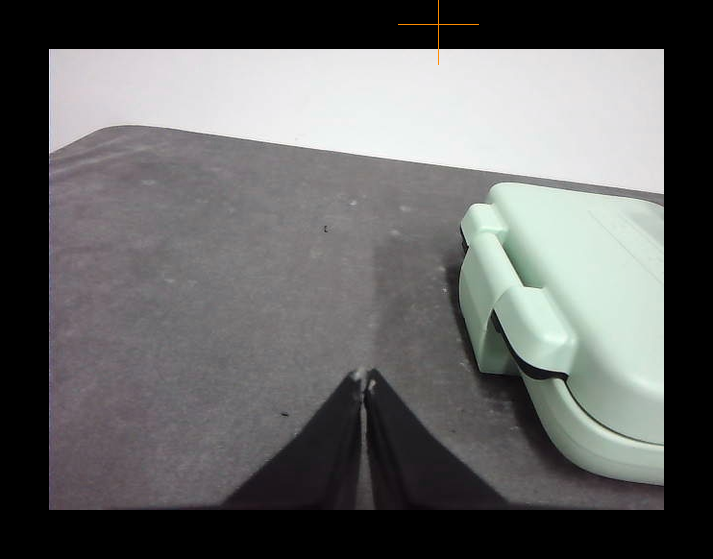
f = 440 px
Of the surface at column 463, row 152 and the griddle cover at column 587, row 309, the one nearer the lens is the griddle cover at column 587, row 309.
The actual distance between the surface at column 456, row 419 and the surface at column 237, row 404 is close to 13.2 centimetres.
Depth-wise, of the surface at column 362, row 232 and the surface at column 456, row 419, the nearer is the surface at column 456, row 419.
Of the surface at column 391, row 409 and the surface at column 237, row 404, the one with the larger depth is the surface at column 237, row 404.
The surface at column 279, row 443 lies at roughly 23.8 centimetres from the camera.
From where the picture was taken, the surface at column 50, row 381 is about 25.1 centimetres away.
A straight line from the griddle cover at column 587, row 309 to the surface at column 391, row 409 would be 17.4 centimetres long.
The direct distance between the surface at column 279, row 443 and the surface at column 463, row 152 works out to 58.4 centimetres.
